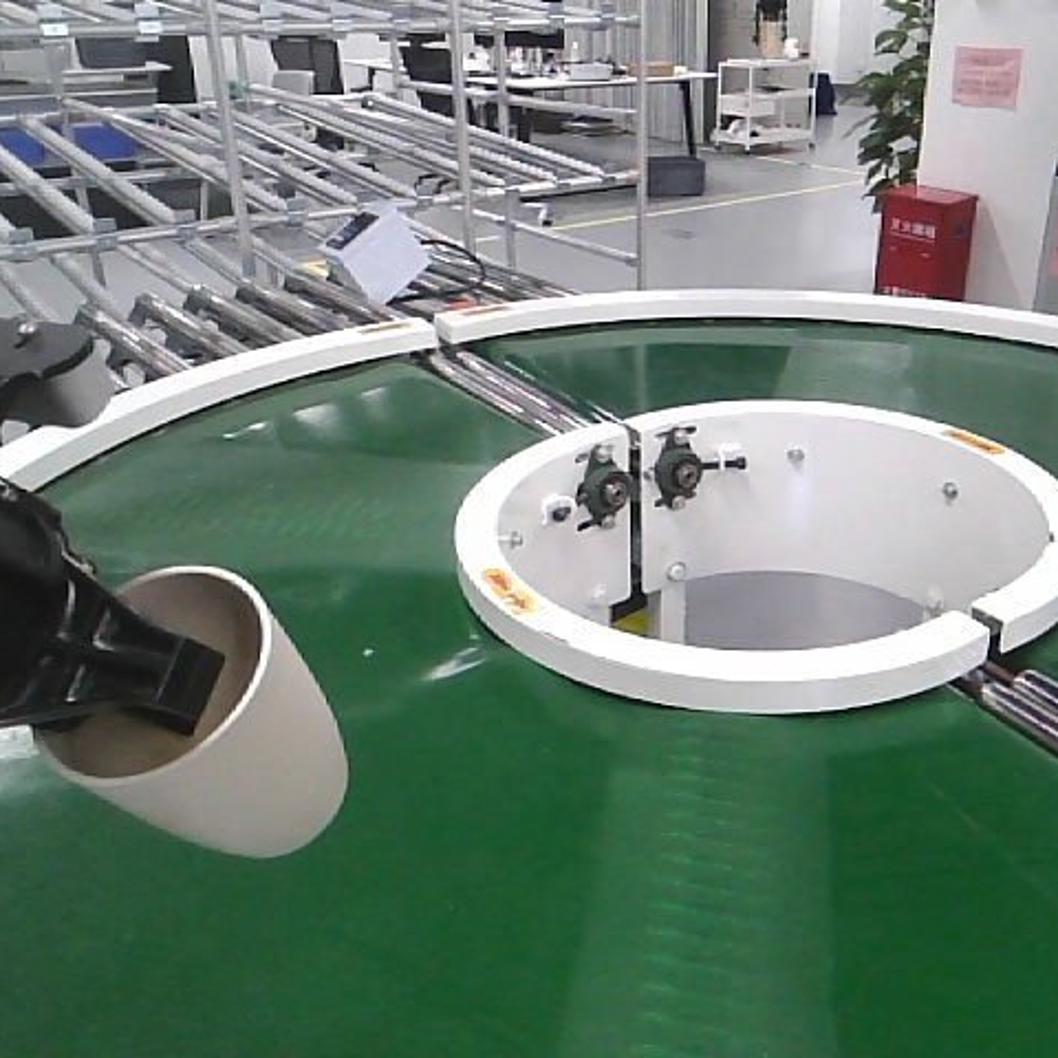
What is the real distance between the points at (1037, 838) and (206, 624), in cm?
57.4
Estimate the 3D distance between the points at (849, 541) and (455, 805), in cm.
76.3
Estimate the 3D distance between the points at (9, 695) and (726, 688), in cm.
58.3
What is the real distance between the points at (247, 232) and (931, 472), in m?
1.658
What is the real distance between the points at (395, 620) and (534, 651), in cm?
16.0
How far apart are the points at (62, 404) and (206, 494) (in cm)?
97.1
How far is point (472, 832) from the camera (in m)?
0.747
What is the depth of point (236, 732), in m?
0.336
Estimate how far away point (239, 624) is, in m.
0.395
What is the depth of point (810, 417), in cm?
135.6
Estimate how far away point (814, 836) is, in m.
0.741
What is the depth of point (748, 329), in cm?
184.0
